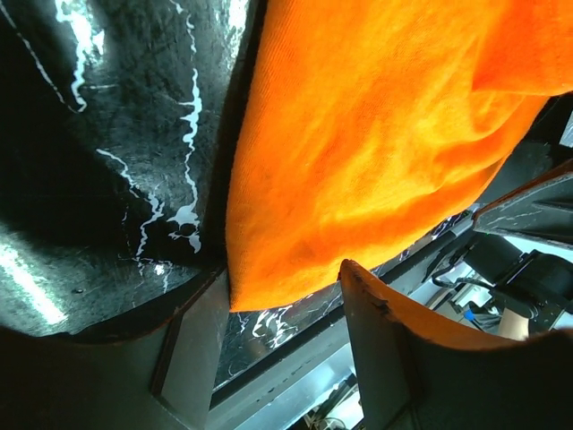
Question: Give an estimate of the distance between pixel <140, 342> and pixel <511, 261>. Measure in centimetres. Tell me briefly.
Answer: Roughly 52.8 centimeters in a straight line.

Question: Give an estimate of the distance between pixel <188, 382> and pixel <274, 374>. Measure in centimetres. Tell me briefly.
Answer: Roughly 26.5 centimeters in a straight line.

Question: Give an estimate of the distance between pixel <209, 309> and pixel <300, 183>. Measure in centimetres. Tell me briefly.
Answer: Roughly 5.4 centimeters in a straight line.

